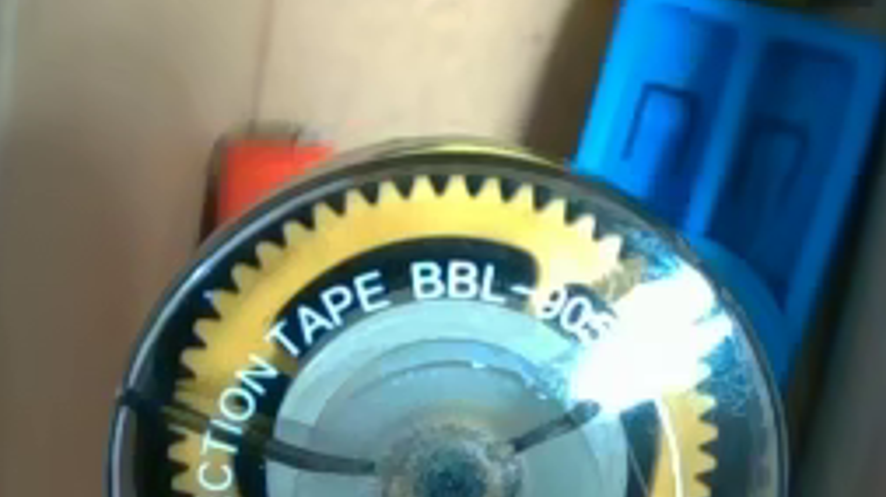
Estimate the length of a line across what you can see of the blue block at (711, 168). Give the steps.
Physical size ≈ 5.0 cm
Opposite edges: (587, 130), (844, 210)
Size in the image = √((844 − 587)² + (210 − 130)²) = 269 px
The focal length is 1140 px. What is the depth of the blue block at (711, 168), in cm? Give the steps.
Depth = focal length × physical size ÷ size in the image = 1140 × 5.0 ÷ 269 = 21.2 cm
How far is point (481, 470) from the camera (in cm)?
8.3
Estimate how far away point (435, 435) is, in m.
0.083
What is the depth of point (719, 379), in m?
0.086
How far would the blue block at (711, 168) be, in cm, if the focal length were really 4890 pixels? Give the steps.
Depth = focal length × physical size ÷ size in the image = 4890 × 5.0 ÷ 269 = 90.9 cm
